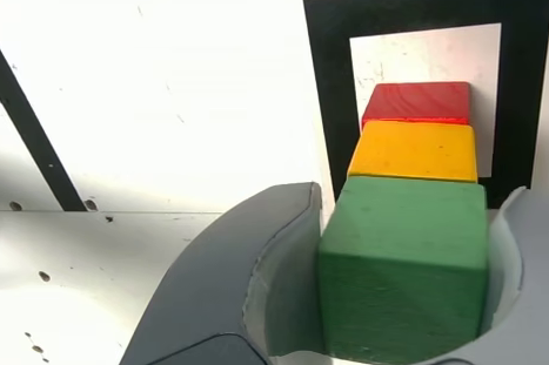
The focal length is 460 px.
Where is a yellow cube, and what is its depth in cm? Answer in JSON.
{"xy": [414, 149], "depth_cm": 14.5}
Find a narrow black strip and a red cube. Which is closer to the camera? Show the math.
Narrow black strip: at (5, 101), depth ~ 26.3 cm
Red cube: at (419, 103), depth ~ 17.9 cm
Compare the depths: 17.9 < 26.3
Closer to the camera: red cube
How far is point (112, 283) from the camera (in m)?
0.341
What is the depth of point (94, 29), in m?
0.223
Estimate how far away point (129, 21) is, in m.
0.217
